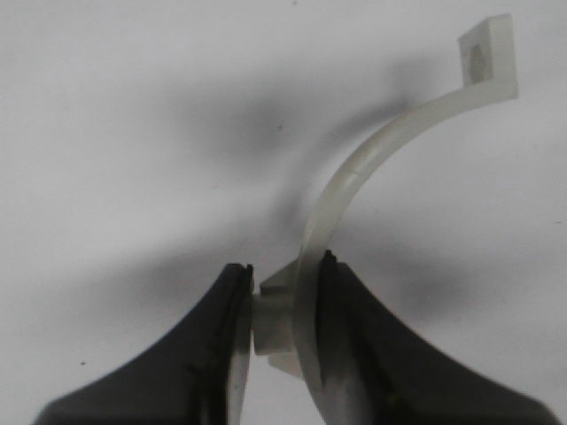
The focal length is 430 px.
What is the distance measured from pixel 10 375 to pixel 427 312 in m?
0.17

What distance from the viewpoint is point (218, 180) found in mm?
170

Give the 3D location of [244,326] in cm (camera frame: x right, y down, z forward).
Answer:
(-1.0, 3.3, 10.9)

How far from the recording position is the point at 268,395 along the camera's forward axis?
17.9cm

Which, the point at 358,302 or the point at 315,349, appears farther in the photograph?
the point at 315,349

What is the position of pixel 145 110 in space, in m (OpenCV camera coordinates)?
(-0.052, -0.031, 0.164)

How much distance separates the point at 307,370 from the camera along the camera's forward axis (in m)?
0.13

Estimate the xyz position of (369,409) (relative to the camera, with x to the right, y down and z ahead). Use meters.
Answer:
(0.014, 0.036, 0.072)

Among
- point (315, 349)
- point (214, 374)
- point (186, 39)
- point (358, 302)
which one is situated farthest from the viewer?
point (186, 39)

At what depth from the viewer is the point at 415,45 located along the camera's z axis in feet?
0.56

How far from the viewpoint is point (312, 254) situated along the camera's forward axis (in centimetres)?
12.1

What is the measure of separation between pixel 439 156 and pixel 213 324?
0.13 m

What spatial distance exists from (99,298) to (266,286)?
0.08 m

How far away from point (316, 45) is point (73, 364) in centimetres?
15.5

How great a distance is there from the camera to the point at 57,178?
0.534 ft

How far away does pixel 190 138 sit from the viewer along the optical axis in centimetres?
16.7

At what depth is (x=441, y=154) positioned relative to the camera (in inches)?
7.02

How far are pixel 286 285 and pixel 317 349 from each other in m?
0.02

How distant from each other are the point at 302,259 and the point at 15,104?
12.1 cm

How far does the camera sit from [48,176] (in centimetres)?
16.2

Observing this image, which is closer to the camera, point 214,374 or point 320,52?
point 214,374

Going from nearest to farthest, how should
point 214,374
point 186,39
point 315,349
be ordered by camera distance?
point 214,374
point 315,349
point 186,39

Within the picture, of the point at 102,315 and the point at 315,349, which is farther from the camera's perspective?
the point at 102,315
